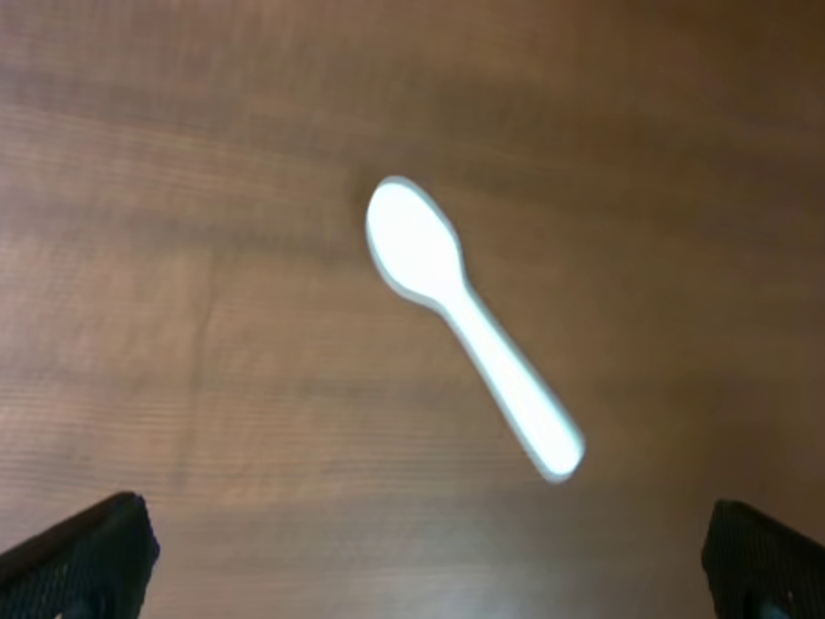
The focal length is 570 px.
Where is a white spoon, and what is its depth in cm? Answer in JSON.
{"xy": [410, 236], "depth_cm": 24.8}
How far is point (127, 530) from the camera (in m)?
0.09
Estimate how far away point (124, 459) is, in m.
0.21
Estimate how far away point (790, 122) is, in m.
0.35
